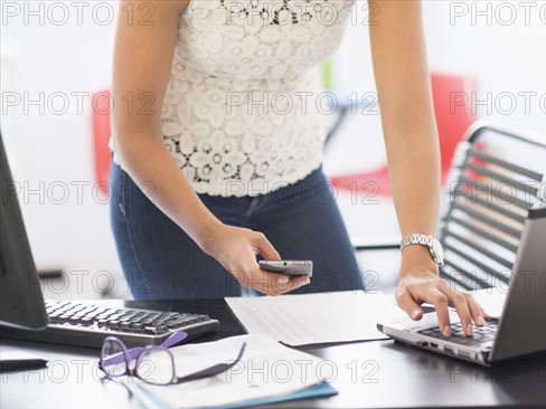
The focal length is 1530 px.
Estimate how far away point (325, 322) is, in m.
2.807
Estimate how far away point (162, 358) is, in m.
2.452
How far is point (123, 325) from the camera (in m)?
2.647
